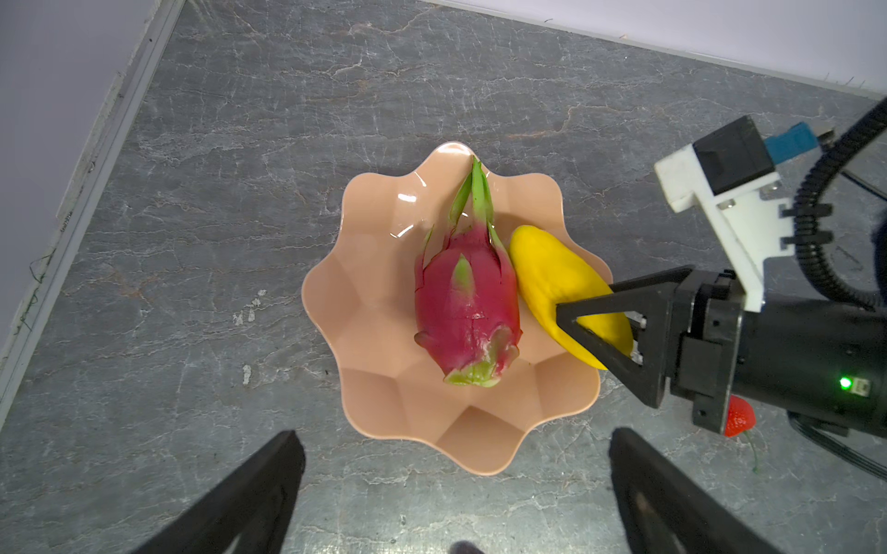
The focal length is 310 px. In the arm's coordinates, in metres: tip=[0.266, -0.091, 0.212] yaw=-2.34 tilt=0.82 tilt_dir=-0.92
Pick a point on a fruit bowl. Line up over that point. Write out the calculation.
Fruit bowl: at (398, 400)
Where the gripper would land: (411, 417)
Offset right in the picture ~ -0.010 m
Offset up in the picture ~ 0.010 m
Picture right, in the arm's axes = (cos(yaw), sin(yaw)) = (cos(-2.34), sin(-2.34)) = (-0.696, -0.718)
Picture up, in the arm's axes = (-sin(yaw), cos(yaw)) = (0.718, -0.696)
Move = offset right * picture right + offset up * picture up = -0.010 * (-0.696, -0.718) + 0.010 * (0.718, -0.696) = (0.014, 0.000) m
New position = tip + move = (0.266, -0.091) + (0.014, 0.000) = (0.280, -0.091) m
Length of the move = sqrt(0.014**2 + 0.000**2) = 0.014 m
Lined up already (within 0.02 m)? 0.014 < 0.02, so yes
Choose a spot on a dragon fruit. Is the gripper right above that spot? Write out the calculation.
Dragon fruit: at (466, 285)
Where the gripper would land: (411, 417)
Offset right in the picture ~ 0.035 m
Offset up in the picture ~ 0.086 m
Picture right, in the arm's axes = (cos(yaw), sin(yaw)) = (cos(-2.34), sin(-2.34)) = (-0.696, -0.718)
Picture up, in the arm's axes = (-sin(yaw), cos(yaw)) = (0.718, -0.696)
Move = offset right * picture right + offset up * picture up = 0.035 * (-0.696, -0.718) + 0.086 * (0.718, -0.696) = (0.037, -0.085) m
New position = tip + move = (0.266, -0.091) + (0.037, -0.085) = (0.303, -0.176) m
Length of the move = sqrt(0.037**2 + (-0.085)**2) = 0.093 m
Lined up (within 0.02 m)? 0.093 >= 0.02, so no
